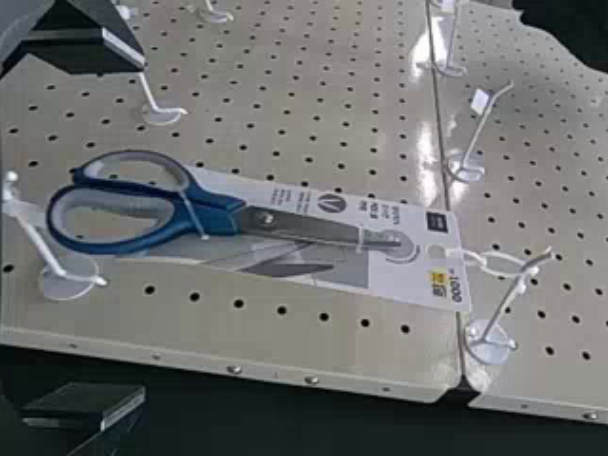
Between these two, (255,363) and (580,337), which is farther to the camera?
(580,337)

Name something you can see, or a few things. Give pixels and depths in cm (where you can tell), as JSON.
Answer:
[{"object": "scissors", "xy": [166, 204], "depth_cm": 21.2}, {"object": "spare white peg", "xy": [46, 247]}, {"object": "white hook", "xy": [513, 295]}, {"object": "printed card", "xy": [365, 272], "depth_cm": 20.2}]

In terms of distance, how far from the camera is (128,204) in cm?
21.1

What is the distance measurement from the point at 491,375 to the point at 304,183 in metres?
0.205

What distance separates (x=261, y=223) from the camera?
0.216 m

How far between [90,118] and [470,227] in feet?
1.100

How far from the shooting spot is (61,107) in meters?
0.369

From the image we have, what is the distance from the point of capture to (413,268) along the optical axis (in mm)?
207

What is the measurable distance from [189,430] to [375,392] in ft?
0.395

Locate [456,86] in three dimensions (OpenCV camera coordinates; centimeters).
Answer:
(18.0, -16.7, 46.8)

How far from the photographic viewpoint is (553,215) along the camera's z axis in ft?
1.193

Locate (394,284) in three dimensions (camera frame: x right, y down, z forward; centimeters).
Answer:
(4.4, 2.7, 19.9)

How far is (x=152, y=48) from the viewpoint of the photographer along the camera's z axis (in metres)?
0.435

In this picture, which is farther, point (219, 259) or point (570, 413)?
point (570, 413)

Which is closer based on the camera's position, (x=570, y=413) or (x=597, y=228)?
(x=570, y=413)

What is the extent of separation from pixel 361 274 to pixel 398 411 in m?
0.138

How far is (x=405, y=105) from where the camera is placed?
433 mm

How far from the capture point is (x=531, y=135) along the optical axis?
1.411 feet
